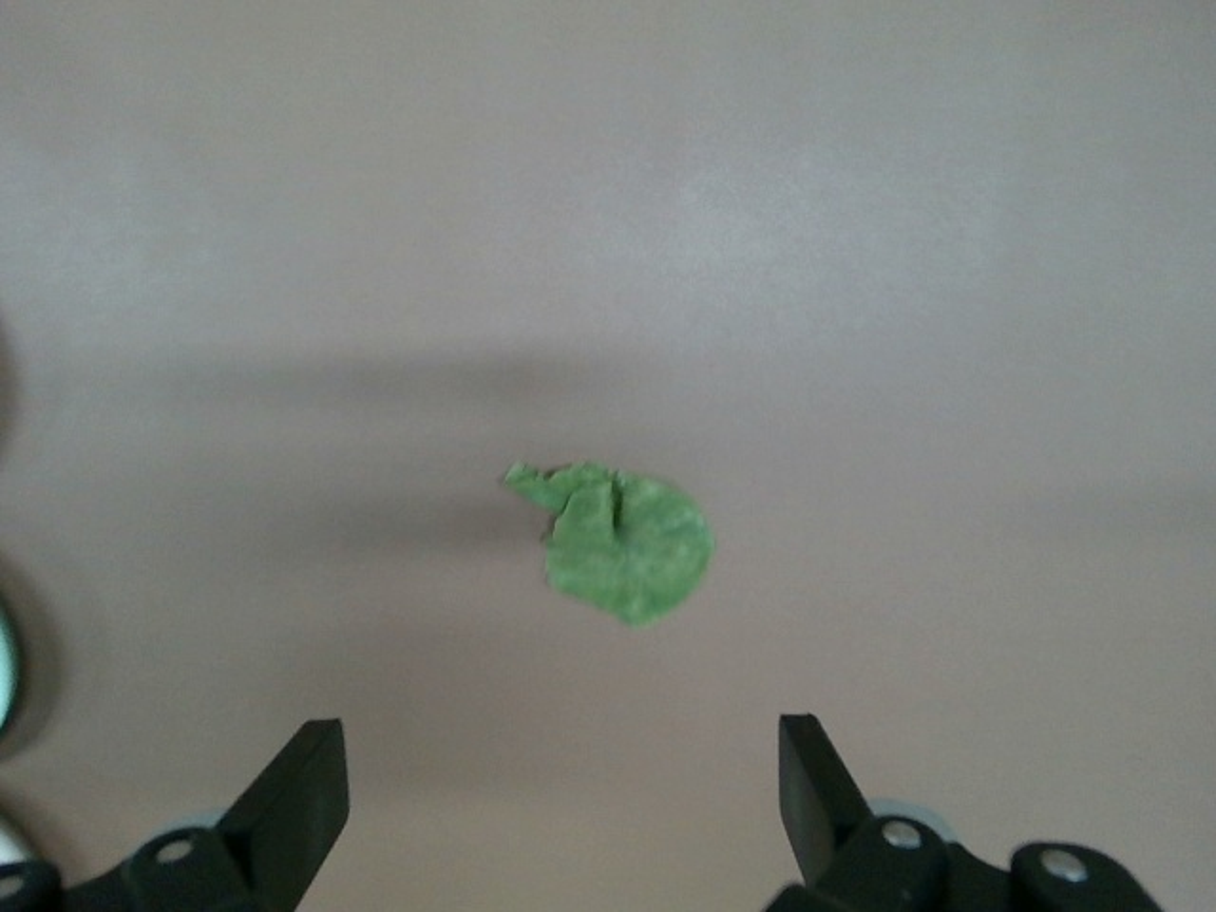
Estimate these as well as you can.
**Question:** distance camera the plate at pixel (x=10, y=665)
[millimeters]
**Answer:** 510 millimeters.

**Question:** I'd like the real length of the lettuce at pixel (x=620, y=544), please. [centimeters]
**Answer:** 14.2 centimeters.

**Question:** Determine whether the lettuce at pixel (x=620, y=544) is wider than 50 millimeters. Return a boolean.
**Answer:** True

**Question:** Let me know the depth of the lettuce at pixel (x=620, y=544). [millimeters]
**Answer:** 494 millimeters.

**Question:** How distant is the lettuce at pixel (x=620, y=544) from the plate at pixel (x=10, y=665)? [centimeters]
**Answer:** 43.6 centimeters.

